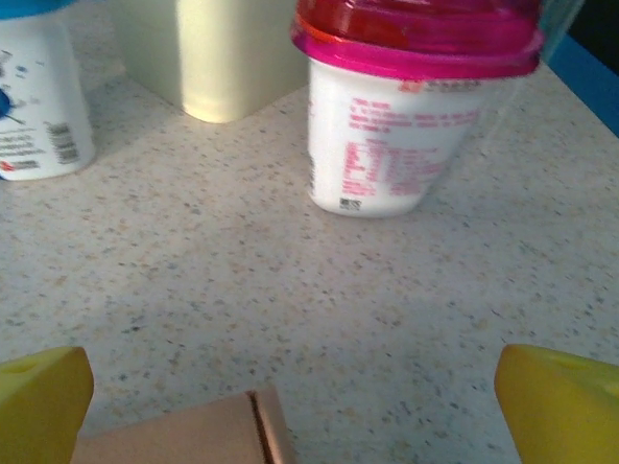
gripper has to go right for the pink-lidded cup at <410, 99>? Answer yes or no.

yes

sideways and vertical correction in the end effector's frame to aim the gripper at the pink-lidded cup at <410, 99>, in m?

right: 0.046 m, up: 0.043 m

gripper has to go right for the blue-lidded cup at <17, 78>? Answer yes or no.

no

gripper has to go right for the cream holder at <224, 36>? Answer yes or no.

no

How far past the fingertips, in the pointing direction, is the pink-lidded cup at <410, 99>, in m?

0.094 m

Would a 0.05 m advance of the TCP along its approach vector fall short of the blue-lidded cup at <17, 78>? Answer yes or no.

yes

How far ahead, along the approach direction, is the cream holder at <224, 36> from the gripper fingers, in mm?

185 mm

